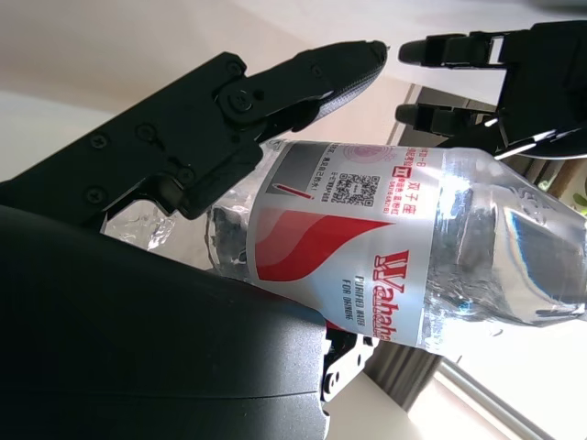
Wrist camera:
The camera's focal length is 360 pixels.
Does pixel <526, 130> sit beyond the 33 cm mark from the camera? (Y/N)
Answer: N
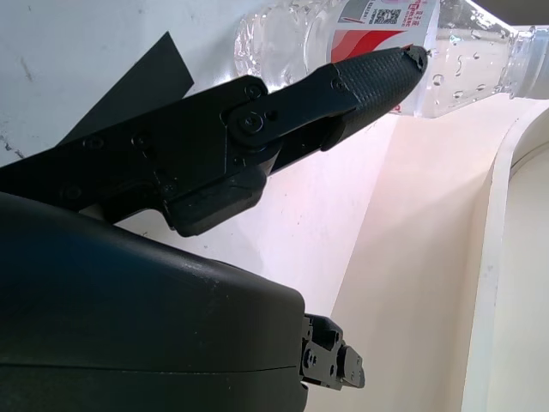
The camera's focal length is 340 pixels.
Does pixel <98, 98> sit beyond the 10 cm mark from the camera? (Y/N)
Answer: Y
